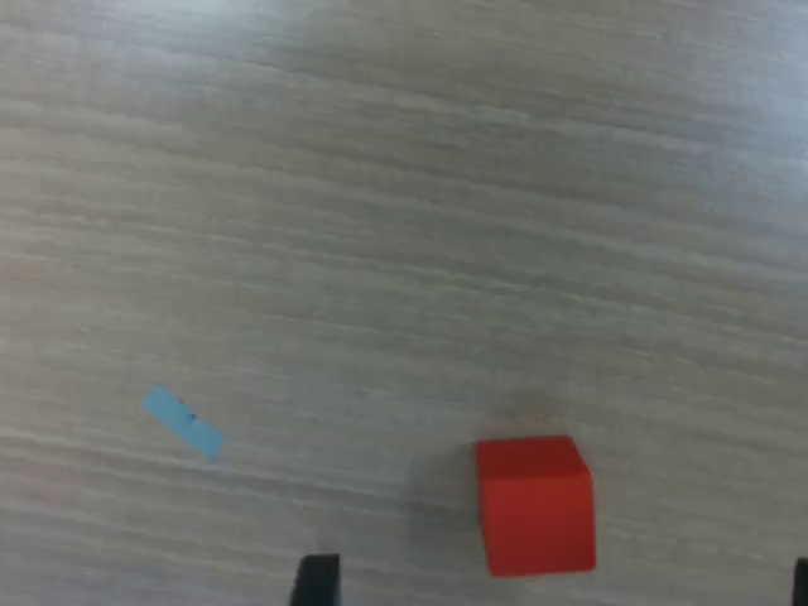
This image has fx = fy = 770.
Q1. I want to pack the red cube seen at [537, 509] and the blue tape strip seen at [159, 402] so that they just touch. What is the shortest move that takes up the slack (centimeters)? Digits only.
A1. 6.6

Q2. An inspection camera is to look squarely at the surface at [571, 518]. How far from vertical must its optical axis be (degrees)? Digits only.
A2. 2

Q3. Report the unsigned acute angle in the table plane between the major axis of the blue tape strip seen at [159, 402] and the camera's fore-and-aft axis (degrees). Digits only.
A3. 47

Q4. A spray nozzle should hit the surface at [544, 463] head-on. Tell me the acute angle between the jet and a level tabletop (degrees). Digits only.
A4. 1

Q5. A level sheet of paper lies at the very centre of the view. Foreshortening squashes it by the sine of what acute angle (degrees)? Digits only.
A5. 79

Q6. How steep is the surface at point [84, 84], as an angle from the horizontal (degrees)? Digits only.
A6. 0

